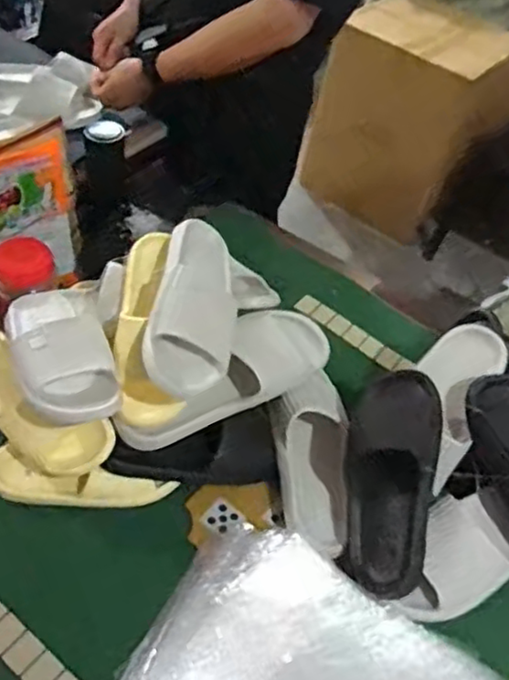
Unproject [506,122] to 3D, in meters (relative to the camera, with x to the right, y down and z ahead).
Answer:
(0.716, -0.621, 2.001)

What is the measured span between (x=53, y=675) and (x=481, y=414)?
56.8cm

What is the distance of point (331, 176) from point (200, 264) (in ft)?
4.950

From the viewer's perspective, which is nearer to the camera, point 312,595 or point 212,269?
point 312,595

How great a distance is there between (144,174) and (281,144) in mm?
256

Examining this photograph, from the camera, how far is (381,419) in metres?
0.818

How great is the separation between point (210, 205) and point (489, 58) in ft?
3.501

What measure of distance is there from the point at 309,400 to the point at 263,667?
0.317 metres

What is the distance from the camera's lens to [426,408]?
2.615 ft

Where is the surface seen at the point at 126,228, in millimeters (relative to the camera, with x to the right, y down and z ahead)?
(-202, -173, 1020)

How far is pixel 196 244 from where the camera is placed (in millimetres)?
811

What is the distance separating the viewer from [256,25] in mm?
962

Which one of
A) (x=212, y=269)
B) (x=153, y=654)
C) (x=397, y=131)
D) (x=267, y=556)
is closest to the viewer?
(x=153, y=654)

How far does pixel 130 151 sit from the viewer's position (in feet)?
3.816

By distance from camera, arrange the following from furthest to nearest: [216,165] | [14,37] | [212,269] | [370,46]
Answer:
1. [370,46]
2. [14,37]
3. [216,165]
4. [212,269]

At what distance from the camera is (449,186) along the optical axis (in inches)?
83.07

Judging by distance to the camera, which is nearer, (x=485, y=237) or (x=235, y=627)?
(x=235, y=627)

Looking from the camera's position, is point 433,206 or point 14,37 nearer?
point 14,37

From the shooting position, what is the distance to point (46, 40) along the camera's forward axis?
1.635 meters

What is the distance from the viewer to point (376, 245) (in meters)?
2.258

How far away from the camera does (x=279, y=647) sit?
686mm

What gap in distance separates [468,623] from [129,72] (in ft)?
3.071

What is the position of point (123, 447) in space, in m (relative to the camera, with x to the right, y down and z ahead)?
(-0.159, 0.130, 0.779)
